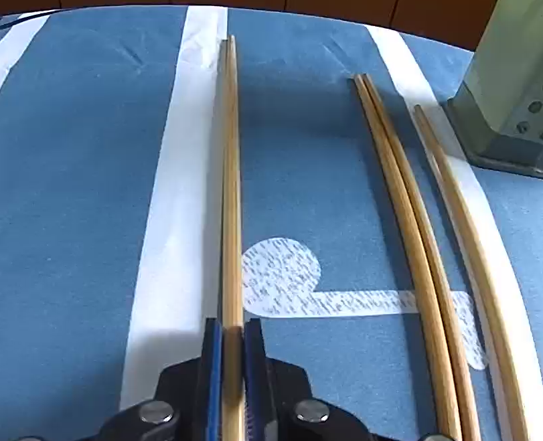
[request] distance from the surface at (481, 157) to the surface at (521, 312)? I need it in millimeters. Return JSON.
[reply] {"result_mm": 89}
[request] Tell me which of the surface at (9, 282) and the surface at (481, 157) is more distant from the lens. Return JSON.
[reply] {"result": "surface at (481, 157)"}
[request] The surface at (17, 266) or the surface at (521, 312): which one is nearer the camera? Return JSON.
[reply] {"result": "surface at (17, 266)"}
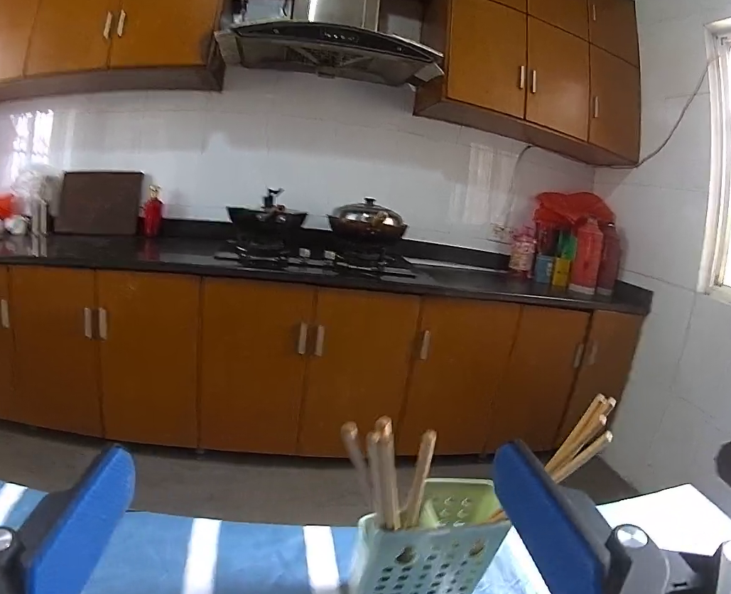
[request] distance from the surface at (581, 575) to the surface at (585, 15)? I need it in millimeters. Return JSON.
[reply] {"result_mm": 2300}
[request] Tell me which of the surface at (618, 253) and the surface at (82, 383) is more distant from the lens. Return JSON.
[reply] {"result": "surface at (618, 253)"}
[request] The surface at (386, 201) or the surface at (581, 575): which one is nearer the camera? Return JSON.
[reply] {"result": "surface at (581, 575)"}
